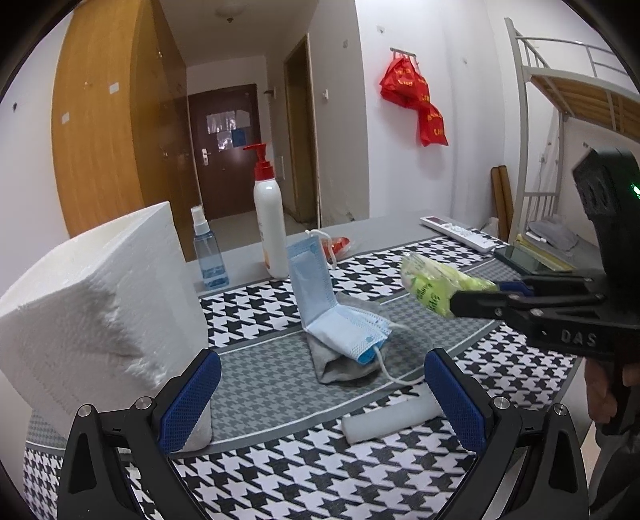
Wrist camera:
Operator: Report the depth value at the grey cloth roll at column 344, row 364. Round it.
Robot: roughly 21 cm
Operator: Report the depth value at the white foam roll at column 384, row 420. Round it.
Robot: roughly 16 cm
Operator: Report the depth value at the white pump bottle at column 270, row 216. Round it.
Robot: roughly 32 cm
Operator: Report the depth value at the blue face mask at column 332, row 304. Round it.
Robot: roughly 27 cm
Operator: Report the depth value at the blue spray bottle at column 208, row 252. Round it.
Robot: roughly 34 cm
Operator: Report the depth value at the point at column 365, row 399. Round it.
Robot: roughly 19 cm
